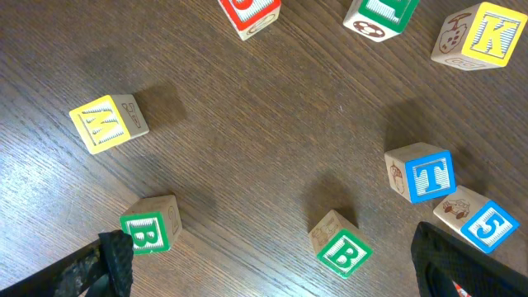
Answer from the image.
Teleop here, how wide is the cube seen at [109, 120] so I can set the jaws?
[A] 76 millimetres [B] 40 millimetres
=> B
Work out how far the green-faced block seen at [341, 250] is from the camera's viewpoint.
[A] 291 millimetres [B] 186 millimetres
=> B
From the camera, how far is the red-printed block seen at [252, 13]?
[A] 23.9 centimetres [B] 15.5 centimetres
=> B
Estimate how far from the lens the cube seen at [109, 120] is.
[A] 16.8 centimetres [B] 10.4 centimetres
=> A
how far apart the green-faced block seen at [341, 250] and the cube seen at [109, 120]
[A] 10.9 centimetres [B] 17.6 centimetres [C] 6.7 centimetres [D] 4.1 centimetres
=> B
